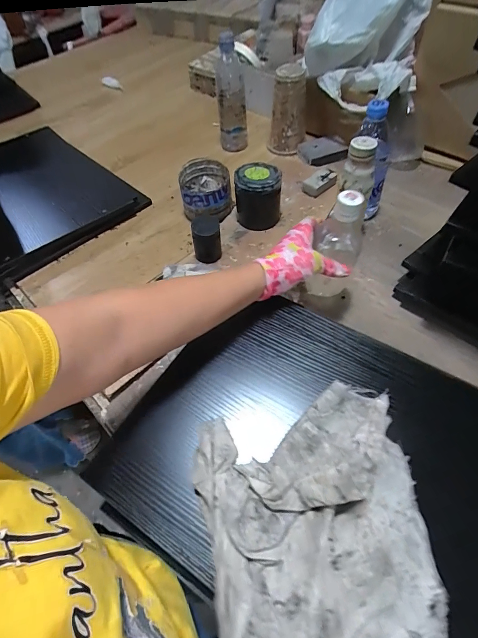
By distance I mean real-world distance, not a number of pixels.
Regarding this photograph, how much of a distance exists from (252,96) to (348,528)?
87.2 centimetres

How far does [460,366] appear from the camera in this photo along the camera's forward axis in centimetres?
47.0

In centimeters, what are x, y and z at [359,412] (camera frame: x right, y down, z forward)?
(13.3, 10.3, 37.6)

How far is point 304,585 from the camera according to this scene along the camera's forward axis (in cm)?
29.7

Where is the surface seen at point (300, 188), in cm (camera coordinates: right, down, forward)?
(12.8, -27.0, 70.6)

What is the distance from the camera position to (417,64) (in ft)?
2.095

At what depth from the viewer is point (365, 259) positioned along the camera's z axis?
592 millimetres

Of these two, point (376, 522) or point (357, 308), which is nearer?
point (376, 522)

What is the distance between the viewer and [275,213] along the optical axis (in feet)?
2.122

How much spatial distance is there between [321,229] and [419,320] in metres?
0.218

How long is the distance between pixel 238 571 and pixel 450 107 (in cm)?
83.0

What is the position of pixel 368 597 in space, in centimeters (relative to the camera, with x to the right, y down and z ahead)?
(10.8, 23.2, 28.3)

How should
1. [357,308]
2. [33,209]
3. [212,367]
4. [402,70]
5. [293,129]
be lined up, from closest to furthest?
[212,367], [357,308], [402,70], [293,129], [33,209]

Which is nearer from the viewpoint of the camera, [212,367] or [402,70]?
[212,367]

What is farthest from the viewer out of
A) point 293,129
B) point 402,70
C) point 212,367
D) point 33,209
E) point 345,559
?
point 33,209

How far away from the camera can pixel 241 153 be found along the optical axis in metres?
0.796

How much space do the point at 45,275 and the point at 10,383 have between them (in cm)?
48.0

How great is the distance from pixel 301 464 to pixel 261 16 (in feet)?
3.001

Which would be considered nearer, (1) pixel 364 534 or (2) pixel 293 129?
(1) pixel 364 534

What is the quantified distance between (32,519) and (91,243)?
55.1cm

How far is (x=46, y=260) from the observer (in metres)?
0.628

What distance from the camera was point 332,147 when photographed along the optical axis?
0.726 meters

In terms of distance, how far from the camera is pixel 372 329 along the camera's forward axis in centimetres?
51.7
